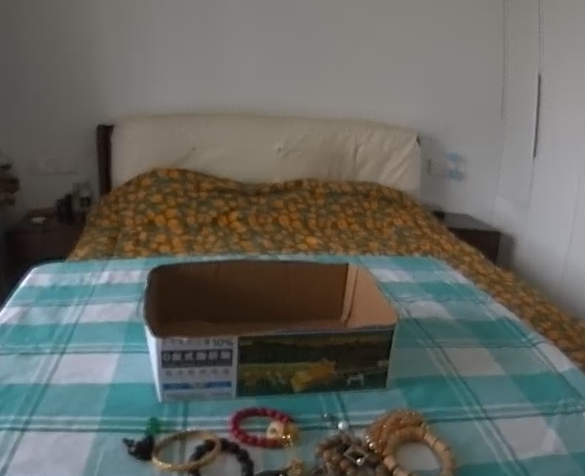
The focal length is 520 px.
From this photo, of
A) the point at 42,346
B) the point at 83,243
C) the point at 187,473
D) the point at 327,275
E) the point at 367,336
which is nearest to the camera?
the point at 187,473

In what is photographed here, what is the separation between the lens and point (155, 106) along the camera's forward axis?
2661 mm

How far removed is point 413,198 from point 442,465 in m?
2.52

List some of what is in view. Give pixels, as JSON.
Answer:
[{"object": "gold bangle", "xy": [184, 448]}, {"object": "open cardboard box", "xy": [268, 328]}, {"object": "red bead bracelet", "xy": [260, 423]}]

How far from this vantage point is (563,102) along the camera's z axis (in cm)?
250.9

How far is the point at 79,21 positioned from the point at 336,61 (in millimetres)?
1375

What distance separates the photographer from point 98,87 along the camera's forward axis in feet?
8.45

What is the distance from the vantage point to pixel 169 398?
0.54 meters

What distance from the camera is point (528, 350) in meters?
0.73

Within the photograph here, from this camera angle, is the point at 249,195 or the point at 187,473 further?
the point at 249,195

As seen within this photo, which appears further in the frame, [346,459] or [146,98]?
[146,98]

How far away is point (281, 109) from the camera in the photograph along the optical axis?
2.80m

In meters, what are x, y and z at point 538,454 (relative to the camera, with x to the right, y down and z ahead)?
(0.280, 0.212, 0.490)

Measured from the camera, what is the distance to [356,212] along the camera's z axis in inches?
100.58

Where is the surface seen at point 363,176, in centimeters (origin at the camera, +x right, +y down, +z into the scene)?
(38.6, -34.0, 280.4)

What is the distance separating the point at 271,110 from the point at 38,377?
2.40m

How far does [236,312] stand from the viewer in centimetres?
73.4

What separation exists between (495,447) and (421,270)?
0.59 m
